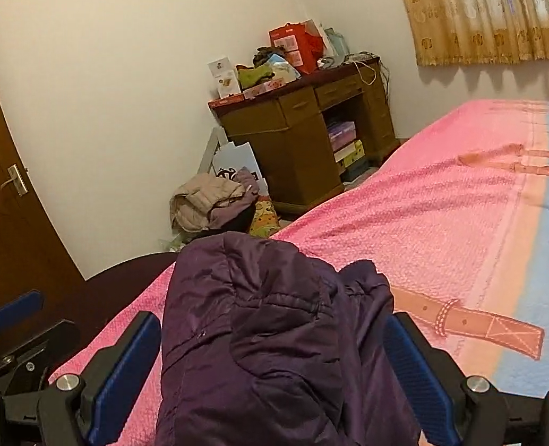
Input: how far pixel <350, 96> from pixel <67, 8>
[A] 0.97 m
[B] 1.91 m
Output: [B]
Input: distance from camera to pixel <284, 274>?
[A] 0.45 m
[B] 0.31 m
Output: [B]
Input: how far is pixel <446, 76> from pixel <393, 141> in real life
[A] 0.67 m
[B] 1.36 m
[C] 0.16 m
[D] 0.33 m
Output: [A]
